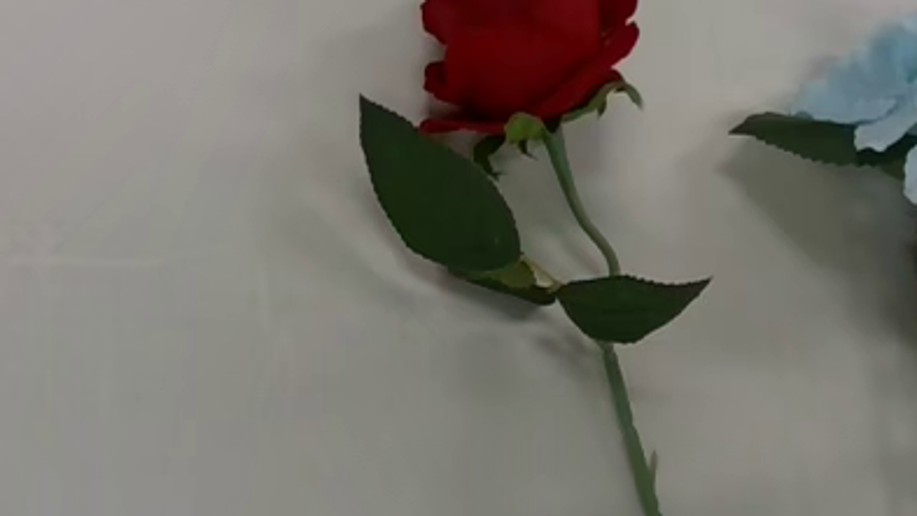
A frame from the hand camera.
If the robot collected items in top-down order as shown in the photo, which of the red flower @ (x=547, y=29) or the thin green rose stem @ (x=642, y=475) would be collected later?
1. the red flower
2. the thin green rose stem
Answer: 2. the thin green rose stem
Suppose the image is cut down the middle and the two halves trade places. Would the thin green rose stem @ (x=642, y=475) then sit in the left-hand half?
1. yes
2. no
Answer: 1. yes
If you trim the photo inward from its left edge, which gets cut off first, the thin green rose stem @ (x=642, y=475) or the big green leaf @ (x=442, y=206)?
1. the big green leaf
2. the thin green rose stem
Answer: 1. the big green leaf
Does a band rising from the image's bottom edge touch the thin green rose stem @ (x=642, y=475) before it touches the red flower @ (x=547, y=29)?
1. no
2. yes
Answer: 2. yes
